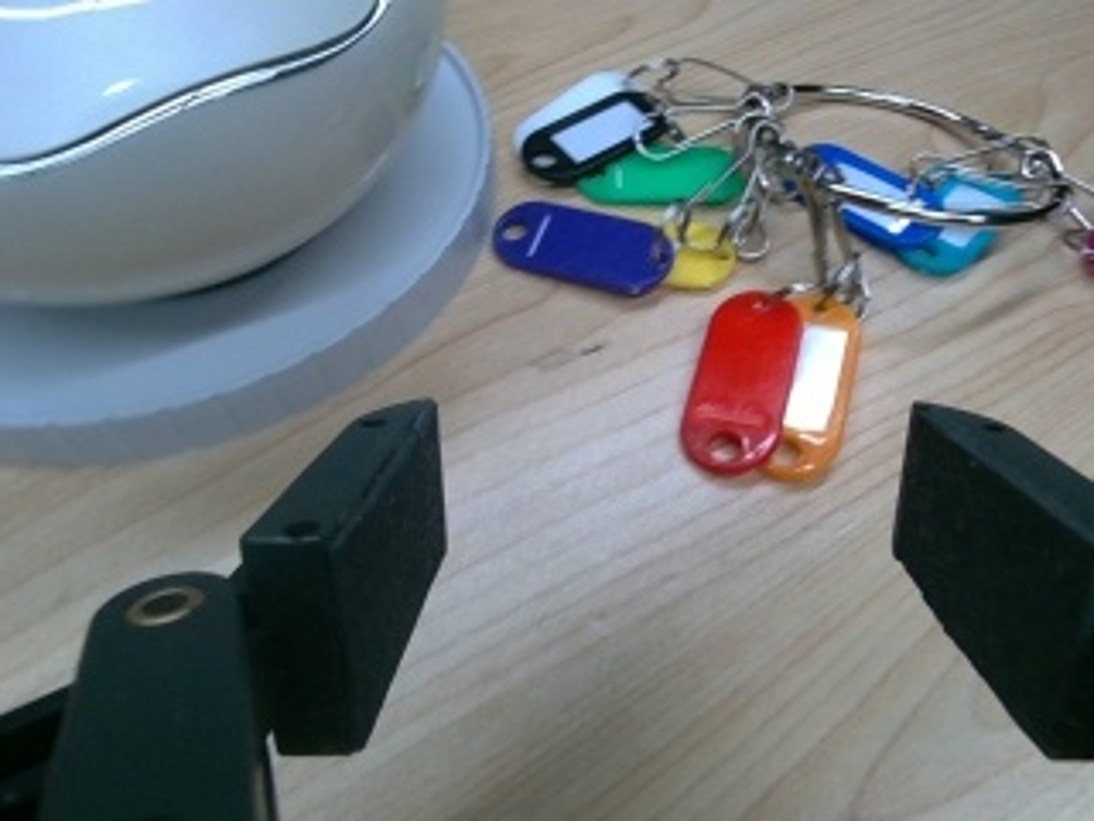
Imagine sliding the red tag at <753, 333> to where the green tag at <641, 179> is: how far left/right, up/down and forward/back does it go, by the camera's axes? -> 0.024 m left, 0.046 m up and 0.034 m forward
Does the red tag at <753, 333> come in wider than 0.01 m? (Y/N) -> Y
